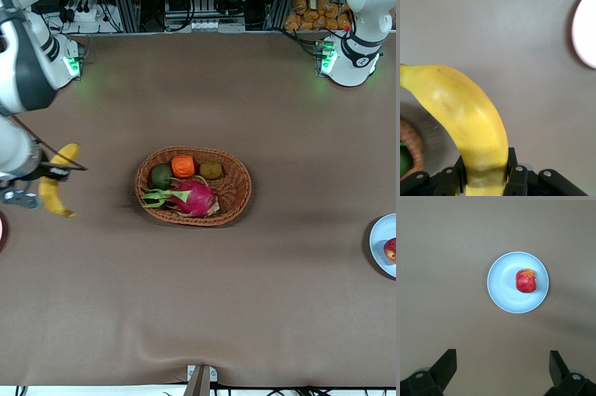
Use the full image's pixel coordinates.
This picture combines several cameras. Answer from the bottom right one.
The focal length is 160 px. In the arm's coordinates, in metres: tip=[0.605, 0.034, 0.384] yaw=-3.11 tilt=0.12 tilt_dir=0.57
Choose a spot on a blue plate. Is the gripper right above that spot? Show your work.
Blue plate: at (503, 283)
Spot straight below the gripper: (521, 301)
Gap right in the picture ≈ -0.060 m
Gap up in the picture ≈ 0.061 m
Picture right, in the arm's axes = (cos(yaw), sin(yaw)) = (cos(-3.11), sin(-3.11)) = (-1.000, -0.032)
Picture up, in the arm's axes = (-sin(yaw), cos(yaw)) = (0.032, -1.000)
Move = gap right × picture right + gap up × picture up = -0.060 × (-1.000, -0.032) + 0.061 × (0.032, -1.000) = (0.062, -0.059) m
New position = tip + move = (0.605, 0.034) + (0.062, -0.059) = (0.667, -0.025) m
Distance to move = √(0.062² + (-0.059)²) = 0.086 m
Lined up (within 0.02 m)? 0.086 ≥ 0.02, so no
